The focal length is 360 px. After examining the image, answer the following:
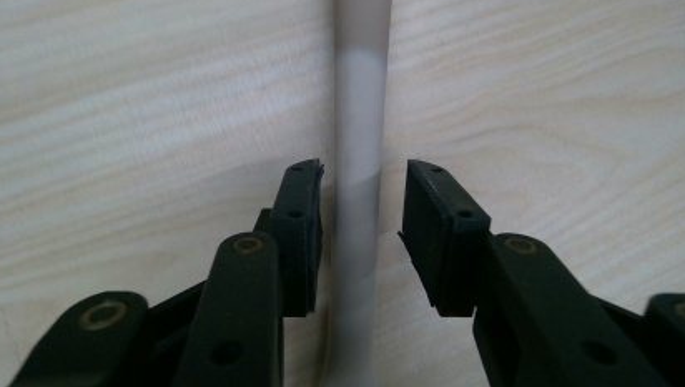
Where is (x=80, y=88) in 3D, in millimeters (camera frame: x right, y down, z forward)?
(-84, -34, 114)

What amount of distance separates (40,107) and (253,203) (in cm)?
7.4

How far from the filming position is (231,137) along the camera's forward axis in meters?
0.12

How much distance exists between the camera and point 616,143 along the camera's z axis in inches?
5.04

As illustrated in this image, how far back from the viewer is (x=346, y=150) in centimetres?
9.8

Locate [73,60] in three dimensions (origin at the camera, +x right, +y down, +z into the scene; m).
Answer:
(-0.087, -0.043, 0.114)

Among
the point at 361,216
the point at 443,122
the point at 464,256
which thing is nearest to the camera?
the point at 464,256

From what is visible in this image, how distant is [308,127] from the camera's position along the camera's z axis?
11.9cm

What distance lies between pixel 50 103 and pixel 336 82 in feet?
0.30

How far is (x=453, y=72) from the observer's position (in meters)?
0.12

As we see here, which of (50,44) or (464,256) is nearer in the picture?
(464,256)

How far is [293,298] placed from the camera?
78 mm

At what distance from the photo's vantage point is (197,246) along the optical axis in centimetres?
11.4

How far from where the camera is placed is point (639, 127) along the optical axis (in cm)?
12.9

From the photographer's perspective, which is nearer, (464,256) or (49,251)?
(464,256)

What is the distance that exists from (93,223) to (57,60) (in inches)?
2.12

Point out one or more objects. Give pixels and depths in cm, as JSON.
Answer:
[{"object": "handle", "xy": [359, 158], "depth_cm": 9.7}]

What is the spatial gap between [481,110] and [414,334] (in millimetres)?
79
